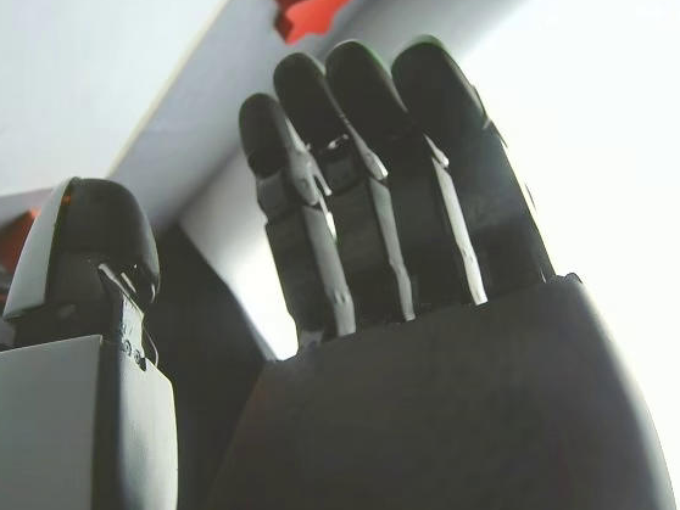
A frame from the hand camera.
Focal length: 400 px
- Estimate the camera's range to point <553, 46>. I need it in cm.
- Approximately 33.2 centimetres.
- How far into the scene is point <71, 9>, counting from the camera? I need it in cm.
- It's 18.4 centimetres away.
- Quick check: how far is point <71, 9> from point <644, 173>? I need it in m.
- Somewhere around 0.420 metres.
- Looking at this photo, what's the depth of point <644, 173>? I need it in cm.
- Point <644, 173> sits about 34.2 centimetres away.
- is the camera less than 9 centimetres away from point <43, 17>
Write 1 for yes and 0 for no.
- 0
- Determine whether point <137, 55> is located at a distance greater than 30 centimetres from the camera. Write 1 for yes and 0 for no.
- 0
